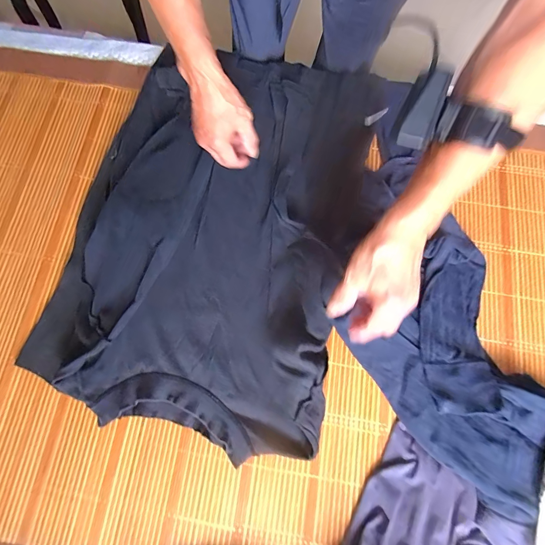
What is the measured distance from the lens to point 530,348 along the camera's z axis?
521mm

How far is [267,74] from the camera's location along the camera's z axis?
56.9 centimetres

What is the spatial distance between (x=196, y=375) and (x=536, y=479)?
43.8 centimetres

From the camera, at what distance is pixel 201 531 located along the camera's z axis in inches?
16.33

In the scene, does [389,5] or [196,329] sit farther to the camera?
[389,5]

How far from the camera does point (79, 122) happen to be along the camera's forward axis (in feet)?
1.714

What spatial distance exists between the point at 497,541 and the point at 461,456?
9.6cm

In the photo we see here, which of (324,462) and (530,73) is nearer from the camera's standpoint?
(530,73)

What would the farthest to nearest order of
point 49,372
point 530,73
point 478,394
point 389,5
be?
point 389,5
point 478,394
point 49,372
point 530,73

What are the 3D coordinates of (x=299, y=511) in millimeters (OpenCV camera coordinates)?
(30, 302, 437)

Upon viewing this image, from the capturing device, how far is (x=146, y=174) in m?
0.473

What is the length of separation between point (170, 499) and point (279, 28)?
2.434ft

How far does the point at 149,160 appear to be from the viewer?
0.484m

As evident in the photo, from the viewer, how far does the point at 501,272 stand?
543 mm

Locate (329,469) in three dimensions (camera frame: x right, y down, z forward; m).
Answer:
(0.070, 0.256, 0.452)

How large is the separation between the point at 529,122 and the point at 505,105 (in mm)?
29

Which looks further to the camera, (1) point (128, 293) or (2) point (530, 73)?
(1) point (128, 293)

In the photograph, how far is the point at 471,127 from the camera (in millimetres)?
306

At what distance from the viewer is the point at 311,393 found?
438 mm

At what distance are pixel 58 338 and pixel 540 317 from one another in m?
0.699

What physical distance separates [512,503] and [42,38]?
1.032m

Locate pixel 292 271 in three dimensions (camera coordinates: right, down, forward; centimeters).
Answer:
(2.5, -0.3, 47.1)

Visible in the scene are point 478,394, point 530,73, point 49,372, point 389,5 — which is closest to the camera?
point 530,73
